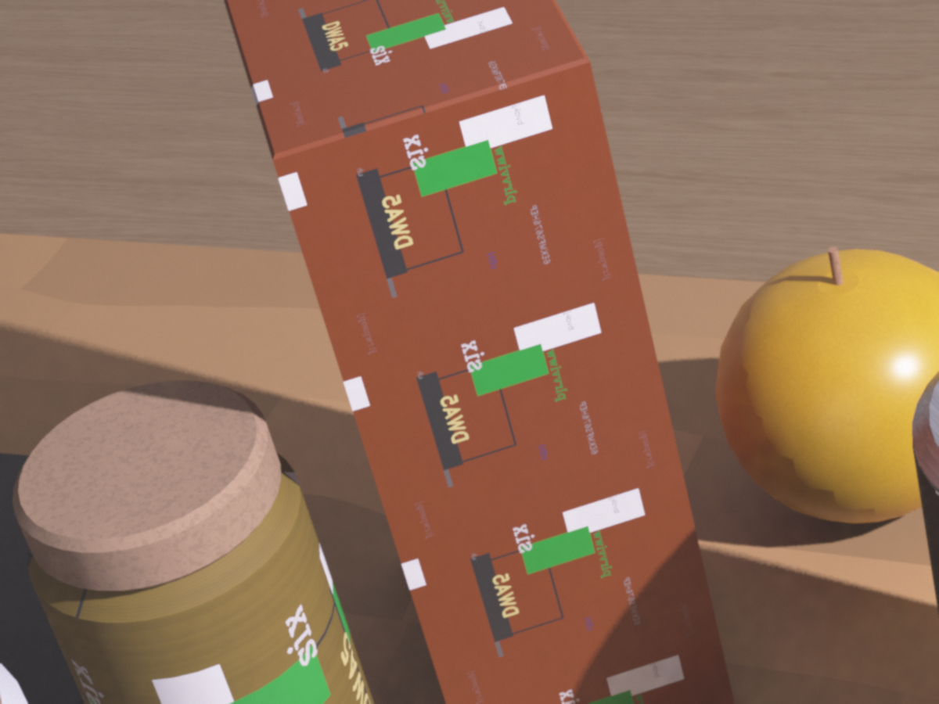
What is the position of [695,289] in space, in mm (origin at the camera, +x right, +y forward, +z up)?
(68, 750, 19)

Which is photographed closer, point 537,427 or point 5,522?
point 537,427

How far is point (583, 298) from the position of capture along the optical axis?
0.529m

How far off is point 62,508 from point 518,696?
121 millimetres

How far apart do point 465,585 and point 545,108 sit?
122mm

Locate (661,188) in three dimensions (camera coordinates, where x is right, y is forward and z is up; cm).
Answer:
(19.4, 249.2, 16.4)

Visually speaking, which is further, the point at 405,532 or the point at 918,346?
the point at 918,346

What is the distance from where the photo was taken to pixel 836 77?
2588 mm

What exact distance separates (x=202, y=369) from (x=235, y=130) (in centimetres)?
203.7

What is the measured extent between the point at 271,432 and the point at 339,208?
244mm

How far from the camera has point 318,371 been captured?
0.760 metres

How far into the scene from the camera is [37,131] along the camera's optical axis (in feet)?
9.491

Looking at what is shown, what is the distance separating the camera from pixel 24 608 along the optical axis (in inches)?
26.88

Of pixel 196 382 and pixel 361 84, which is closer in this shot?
pixel 361 84

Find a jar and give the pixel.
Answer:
(182,555)

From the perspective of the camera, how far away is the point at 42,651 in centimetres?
66.6

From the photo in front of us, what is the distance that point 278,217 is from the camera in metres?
2.614

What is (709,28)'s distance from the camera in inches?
107.56
